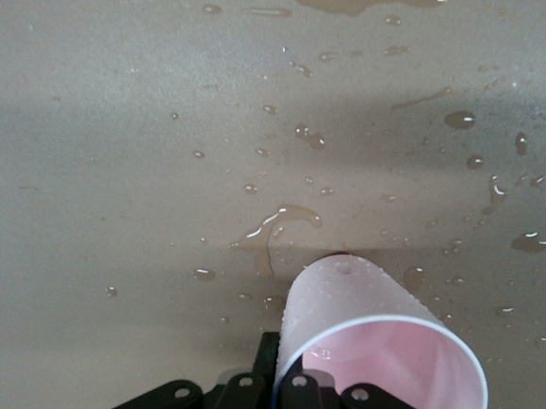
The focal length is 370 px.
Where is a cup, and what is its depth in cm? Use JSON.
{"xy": [401, 351], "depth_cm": 18.8}
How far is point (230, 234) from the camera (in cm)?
19.9
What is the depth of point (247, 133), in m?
0.181
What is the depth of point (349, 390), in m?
0.113
